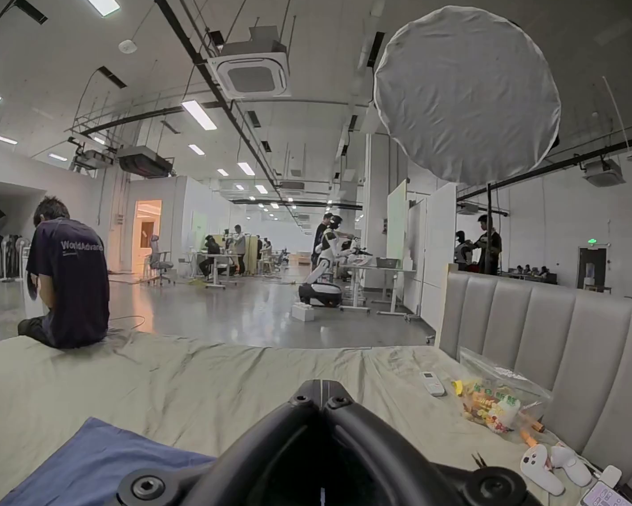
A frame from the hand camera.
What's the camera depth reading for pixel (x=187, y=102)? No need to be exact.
3.6 m
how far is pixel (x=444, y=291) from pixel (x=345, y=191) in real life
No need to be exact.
6.6 m
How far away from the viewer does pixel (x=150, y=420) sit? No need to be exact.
0.4 m
